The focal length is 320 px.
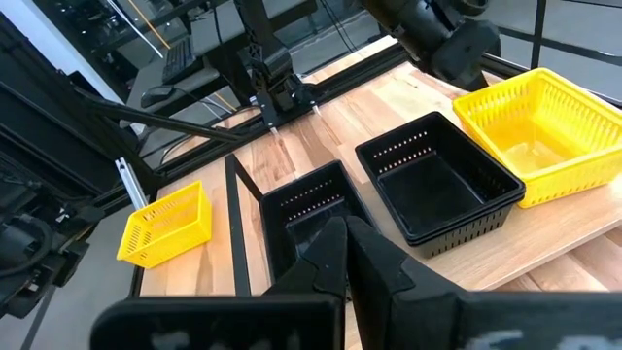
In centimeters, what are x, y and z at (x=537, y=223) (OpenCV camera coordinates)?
(22.3, 4.7, 31.5)

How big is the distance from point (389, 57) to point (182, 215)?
23.20 inches

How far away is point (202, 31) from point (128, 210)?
780mm

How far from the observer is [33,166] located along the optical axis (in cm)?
246.3

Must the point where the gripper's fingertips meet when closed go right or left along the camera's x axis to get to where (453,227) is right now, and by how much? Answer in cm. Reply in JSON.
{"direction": "right", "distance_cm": 11.6}

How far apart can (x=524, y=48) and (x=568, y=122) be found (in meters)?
2.304

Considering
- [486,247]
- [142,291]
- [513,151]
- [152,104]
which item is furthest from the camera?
[152,104]

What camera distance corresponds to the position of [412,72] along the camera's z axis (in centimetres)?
69.9

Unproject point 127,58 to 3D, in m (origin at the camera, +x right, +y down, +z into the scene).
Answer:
(-2.129, -1.320, 3.502)

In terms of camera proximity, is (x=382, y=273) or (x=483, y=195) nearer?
(x=382, y=273)

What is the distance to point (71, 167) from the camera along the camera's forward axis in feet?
8.961

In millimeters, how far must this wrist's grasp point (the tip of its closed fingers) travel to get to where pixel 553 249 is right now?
284

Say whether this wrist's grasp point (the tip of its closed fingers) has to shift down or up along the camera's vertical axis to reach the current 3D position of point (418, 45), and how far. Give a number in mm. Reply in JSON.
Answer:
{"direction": "up", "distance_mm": 175}

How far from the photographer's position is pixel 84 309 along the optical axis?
192.9cm

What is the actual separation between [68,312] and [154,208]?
2025 mm

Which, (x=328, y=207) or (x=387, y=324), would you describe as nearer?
(x=387, y=324)

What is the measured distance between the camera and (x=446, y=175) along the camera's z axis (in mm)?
389

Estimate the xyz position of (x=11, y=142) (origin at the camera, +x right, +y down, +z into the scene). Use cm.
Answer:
(-231.4, -25.6, 235.4)

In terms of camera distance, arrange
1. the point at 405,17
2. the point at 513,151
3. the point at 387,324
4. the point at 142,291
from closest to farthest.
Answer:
the point at 387,324
the point at 405,17
the point at 513,151
the point at 142,291

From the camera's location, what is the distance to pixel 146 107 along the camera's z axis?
103.4 cm

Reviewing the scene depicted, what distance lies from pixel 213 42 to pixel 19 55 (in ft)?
1.893

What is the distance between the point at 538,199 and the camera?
32.2 centimetres

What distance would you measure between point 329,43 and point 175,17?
1.716m

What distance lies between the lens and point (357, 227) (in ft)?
0.306

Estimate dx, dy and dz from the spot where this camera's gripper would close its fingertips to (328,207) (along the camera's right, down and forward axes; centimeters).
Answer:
(0.4, 2.2, 30.6)

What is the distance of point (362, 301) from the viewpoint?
8.1 centimetres

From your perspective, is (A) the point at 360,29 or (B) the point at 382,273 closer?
(B) the point at 382,273
